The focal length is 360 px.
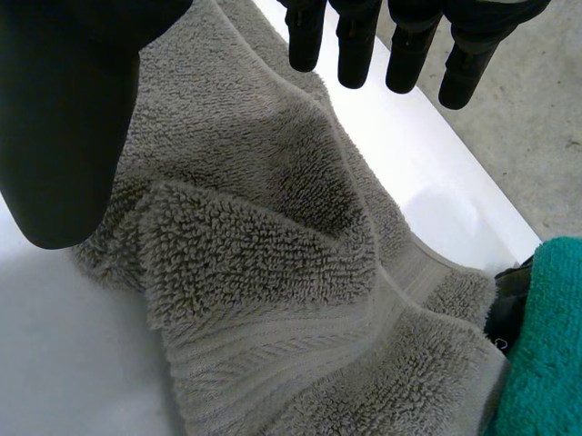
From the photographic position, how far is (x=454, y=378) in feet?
0.55

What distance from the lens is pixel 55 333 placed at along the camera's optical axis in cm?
11.1

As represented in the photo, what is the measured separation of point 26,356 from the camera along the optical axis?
0.342ft

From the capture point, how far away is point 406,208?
0.993 feet

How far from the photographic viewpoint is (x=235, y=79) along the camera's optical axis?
0.23 meters

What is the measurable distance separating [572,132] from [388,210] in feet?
1.31

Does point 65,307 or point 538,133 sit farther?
point 538,133

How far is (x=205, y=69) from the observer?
221 millimetres

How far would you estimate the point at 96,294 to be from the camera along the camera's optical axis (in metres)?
0.12

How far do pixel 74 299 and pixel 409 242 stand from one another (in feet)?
0.72

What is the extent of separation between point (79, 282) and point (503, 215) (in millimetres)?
512

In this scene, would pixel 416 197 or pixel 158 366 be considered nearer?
pixel 158 366

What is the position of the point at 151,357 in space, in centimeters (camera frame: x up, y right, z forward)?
(-4.9, -4.7, 12.3)

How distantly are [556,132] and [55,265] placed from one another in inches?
23.85

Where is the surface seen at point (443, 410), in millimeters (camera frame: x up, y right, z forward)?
(-87, 69, 158)

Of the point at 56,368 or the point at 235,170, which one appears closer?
the point at 56,368

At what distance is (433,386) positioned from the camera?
0.537 ft

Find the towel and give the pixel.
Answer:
(273,246)
